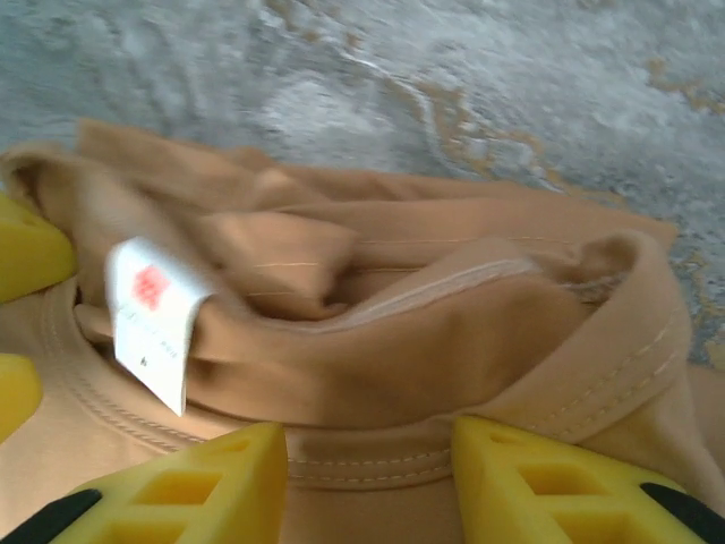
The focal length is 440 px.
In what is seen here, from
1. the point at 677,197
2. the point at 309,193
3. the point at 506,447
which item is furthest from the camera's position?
the point at 309,193

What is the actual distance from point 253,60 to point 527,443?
0.474ft

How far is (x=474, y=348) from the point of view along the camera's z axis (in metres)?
0.088

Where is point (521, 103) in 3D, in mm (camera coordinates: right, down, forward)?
(41, -44, 114)

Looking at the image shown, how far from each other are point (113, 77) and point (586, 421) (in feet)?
0.687

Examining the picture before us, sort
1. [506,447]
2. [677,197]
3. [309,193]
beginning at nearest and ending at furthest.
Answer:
[506,447], [677,197], [309,193]

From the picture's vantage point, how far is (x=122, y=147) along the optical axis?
0.486 ft

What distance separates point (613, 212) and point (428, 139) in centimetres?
5.1

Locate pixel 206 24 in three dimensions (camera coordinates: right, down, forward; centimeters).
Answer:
(-5.8, -9.2, 16.3)

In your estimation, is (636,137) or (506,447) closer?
(506,447)

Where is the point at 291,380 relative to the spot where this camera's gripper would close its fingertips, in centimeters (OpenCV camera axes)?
(-1.7, -1.2, 0.2)

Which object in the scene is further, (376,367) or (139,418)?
(139,418)

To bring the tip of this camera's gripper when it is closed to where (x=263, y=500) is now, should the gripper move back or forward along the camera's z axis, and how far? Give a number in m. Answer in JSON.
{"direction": "back", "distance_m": 0.018}

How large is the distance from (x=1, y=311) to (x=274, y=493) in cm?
11.6

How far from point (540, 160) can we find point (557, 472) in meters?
0.073

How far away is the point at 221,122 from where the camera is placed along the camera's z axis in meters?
0.157

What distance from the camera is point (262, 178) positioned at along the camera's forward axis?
127 millimetres

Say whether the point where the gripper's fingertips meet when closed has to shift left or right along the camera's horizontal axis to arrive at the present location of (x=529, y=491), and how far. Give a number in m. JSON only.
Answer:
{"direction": "right", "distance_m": 0.022}

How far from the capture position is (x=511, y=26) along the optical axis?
0.116 metres

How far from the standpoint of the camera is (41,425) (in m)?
0.125

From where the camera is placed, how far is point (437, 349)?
0.089 meters

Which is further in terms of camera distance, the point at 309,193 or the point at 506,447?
the point at 309,193

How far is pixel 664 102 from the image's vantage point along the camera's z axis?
0.328ft

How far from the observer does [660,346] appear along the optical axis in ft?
0.256

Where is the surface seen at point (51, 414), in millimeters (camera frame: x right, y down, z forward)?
(-89, 40, 125)

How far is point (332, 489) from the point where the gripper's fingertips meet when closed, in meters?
0.016
